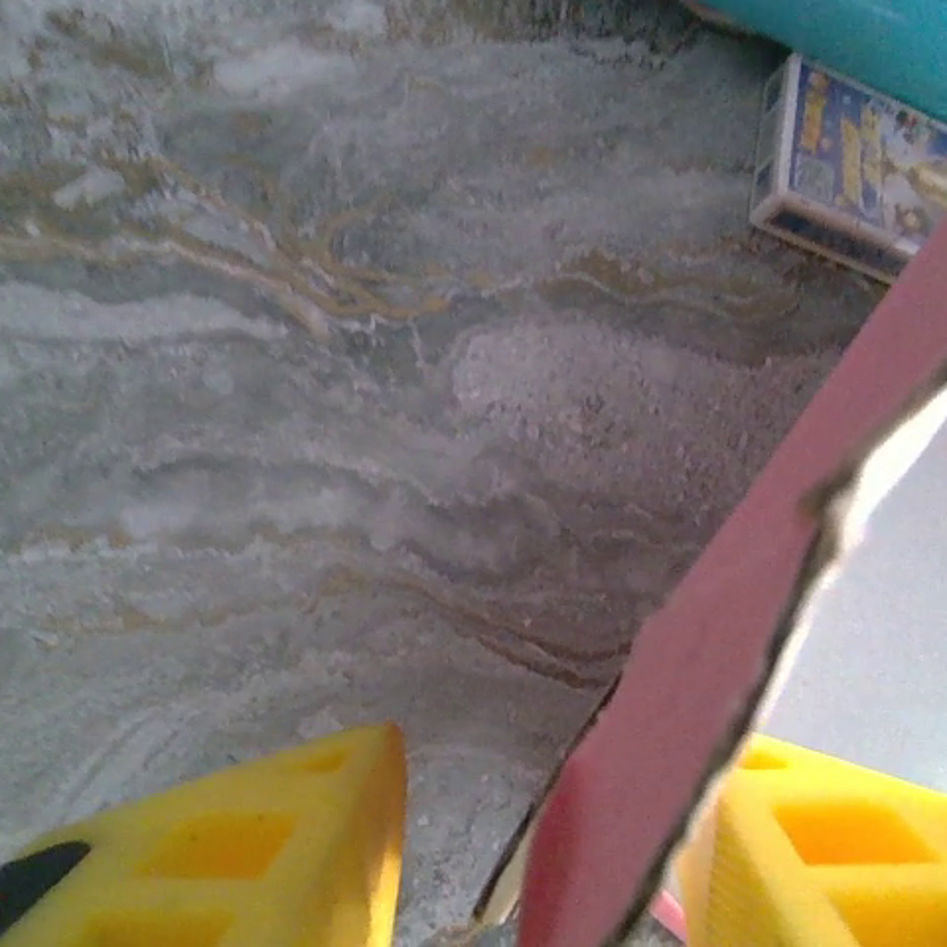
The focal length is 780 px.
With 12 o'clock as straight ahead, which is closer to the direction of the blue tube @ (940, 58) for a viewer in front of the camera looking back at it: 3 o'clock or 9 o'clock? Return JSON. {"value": "9 o'clock"}
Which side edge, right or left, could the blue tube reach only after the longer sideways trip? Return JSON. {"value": "left"}
